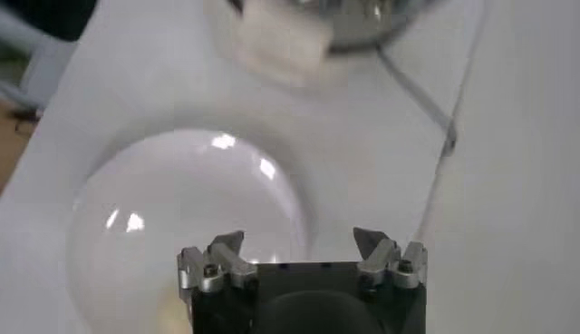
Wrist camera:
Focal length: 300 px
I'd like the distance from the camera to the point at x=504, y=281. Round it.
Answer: 0.41 m.
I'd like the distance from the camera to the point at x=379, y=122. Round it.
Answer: 0.51 m.
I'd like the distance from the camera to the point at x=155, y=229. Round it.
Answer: 0.41 m.
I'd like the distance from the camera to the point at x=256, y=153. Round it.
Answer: 0.43 m.
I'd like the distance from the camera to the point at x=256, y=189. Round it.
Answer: 0.44 m.
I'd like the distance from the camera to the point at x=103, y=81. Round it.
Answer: 0.41 m.
